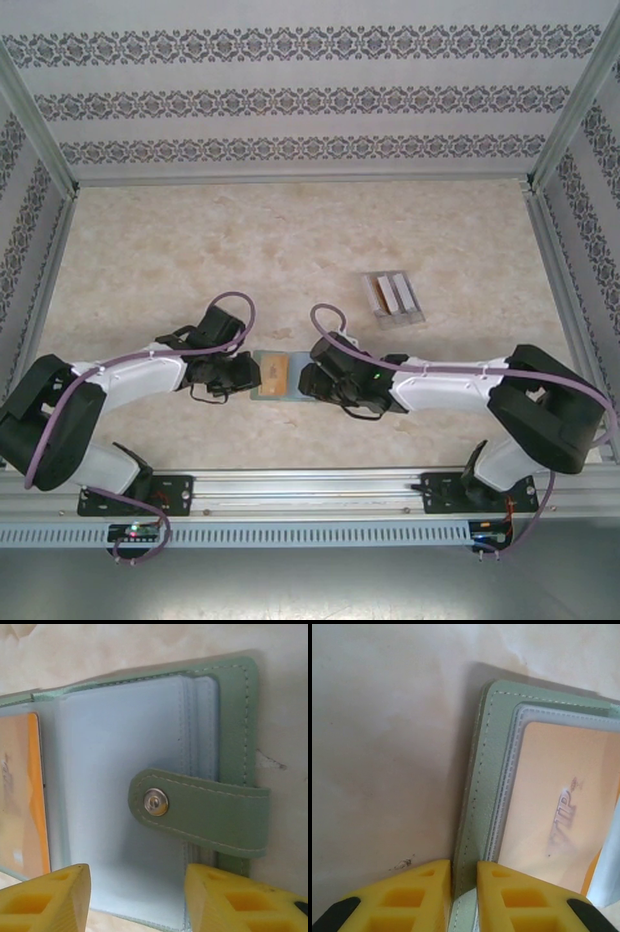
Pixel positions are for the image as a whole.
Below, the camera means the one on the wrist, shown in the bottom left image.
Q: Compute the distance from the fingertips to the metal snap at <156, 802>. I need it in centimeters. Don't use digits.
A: three centimetres
